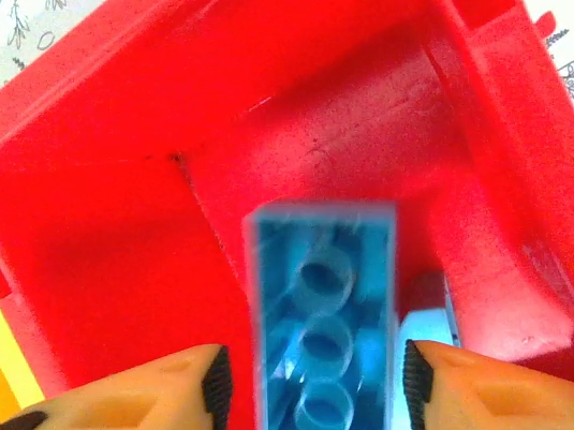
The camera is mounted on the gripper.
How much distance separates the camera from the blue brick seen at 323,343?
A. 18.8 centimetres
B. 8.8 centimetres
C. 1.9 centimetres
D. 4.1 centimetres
B
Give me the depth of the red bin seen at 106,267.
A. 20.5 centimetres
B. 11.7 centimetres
B
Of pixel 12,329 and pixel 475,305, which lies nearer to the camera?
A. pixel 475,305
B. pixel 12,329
B
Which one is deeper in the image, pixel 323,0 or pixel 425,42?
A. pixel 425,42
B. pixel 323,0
A
